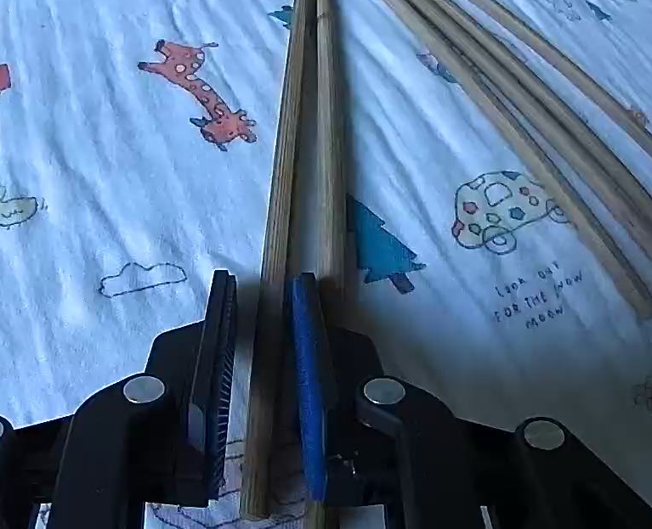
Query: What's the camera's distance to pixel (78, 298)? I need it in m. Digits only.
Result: 0.122
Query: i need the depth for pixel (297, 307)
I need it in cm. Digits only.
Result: 11.2
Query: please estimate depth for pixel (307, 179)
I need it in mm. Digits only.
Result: 152
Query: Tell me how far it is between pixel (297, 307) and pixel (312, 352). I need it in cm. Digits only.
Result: 2.3
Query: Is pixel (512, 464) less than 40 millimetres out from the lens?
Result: No
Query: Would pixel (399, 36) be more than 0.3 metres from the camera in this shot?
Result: No
